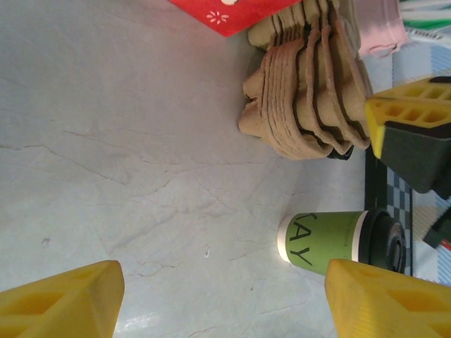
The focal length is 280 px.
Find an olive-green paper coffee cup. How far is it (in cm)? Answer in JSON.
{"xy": [368, 237], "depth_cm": 25.8}
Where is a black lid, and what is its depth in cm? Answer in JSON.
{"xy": [382, 237], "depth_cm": 25.8}
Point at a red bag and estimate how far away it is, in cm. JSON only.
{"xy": [227, 19], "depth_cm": 26.3}
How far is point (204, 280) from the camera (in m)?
0.26
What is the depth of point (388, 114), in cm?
17.8
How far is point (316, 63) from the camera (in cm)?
23.1
